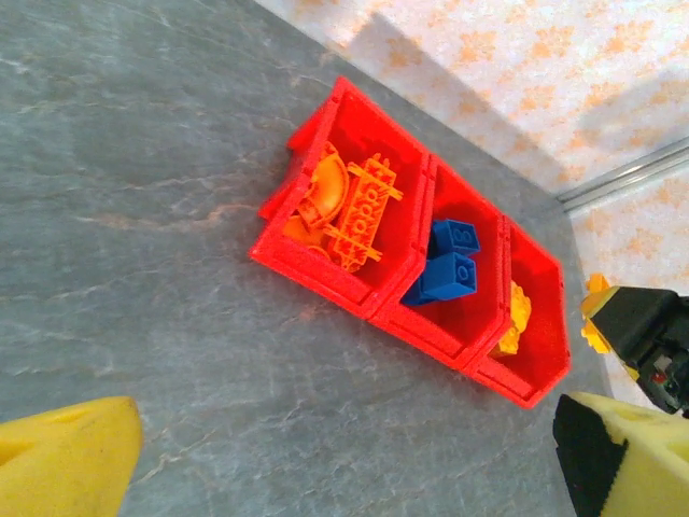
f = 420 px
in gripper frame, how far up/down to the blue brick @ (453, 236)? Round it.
down by 10 centimeters
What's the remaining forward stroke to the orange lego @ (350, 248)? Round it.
about 27 centimeters
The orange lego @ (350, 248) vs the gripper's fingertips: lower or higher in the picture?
higher
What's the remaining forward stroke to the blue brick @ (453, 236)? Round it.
about 34 centimeters
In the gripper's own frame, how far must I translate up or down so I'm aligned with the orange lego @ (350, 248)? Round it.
down by 8 centimeters
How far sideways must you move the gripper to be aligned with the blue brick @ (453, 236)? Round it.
right by 11 centimeters
